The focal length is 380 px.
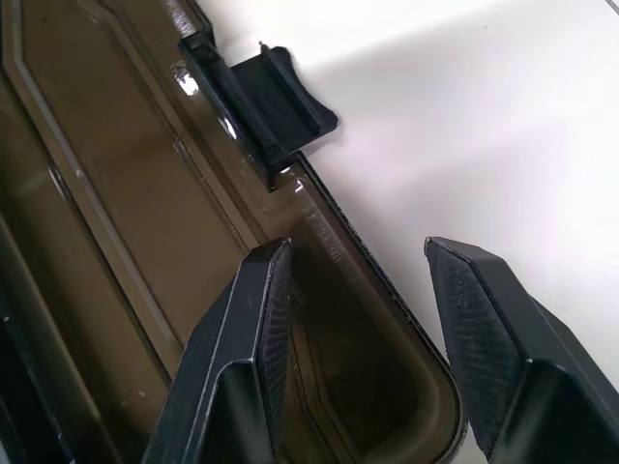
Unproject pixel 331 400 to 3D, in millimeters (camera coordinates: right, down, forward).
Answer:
(7, 44, 98)

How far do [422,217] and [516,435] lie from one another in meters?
0.066

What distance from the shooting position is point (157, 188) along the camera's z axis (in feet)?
0.365

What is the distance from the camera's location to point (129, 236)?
0.348 feet

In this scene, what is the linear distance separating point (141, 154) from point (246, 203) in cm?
3.5

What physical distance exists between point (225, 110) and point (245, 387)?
0.082 metres

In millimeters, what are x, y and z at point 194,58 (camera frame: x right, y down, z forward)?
(-32, -51, 112)

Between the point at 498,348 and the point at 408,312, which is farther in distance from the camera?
the point at 408,312

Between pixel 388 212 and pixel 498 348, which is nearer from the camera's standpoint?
pixel 498 348

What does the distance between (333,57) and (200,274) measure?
0.086m

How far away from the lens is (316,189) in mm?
112

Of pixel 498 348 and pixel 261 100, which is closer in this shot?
pixel 498 348

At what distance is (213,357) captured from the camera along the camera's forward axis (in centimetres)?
6.1

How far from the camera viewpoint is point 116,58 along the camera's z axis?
0.397 ft

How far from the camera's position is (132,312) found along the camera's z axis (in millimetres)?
100

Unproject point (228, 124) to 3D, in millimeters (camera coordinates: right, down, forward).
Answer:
(-23, -32, 115)

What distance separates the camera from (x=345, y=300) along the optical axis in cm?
10.3

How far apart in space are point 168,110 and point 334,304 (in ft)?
0.255

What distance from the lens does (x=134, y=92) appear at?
119mm

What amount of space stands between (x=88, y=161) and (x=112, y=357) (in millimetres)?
57

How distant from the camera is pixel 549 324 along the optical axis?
6.3cm
